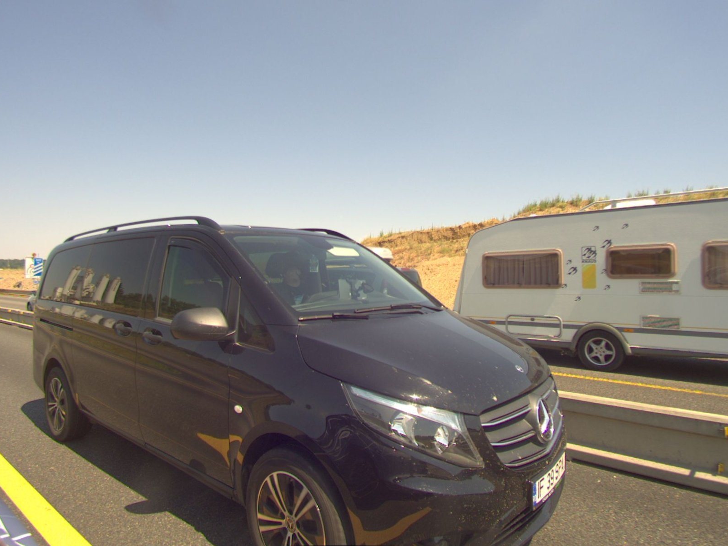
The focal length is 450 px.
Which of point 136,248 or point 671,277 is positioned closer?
point 136,248

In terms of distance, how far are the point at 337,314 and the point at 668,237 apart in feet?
17.5

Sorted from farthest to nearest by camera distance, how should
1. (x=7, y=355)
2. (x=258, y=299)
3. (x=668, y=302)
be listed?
1. (x=7, y=355)
2. (x=668, y=302)
3. (x=258, y=299)

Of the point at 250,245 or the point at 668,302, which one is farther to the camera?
the point at 668,302

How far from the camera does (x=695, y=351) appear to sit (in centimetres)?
634

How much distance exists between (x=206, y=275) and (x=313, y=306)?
141cm

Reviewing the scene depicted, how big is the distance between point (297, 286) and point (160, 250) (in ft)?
4.23

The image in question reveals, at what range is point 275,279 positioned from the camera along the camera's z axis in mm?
4424

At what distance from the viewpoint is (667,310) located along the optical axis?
21.6 feet

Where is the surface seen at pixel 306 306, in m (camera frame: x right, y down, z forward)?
(-0.50, 0.28, 3.88)

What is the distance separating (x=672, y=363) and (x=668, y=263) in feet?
4.49

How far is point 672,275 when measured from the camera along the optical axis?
6547mm

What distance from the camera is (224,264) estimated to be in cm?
508

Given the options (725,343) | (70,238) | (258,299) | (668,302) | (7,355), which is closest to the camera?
(258,299)

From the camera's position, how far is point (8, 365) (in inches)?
301

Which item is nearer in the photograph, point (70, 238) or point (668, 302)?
point (70, 238)

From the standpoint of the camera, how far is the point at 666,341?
6.50 metres

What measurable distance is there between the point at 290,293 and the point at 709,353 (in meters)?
5.72

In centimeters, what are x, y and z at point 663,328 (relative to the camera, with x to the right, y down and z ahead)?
(419, 76, 658)

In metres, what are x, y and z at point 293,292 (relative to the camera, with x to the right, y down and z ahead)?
(-0.71, 0.18, 4.47)

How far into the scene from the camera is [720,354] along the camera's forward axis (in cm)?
620

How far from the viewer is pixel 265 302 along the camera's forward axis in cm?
368

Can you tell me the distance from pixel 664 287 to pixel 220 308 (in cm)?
602
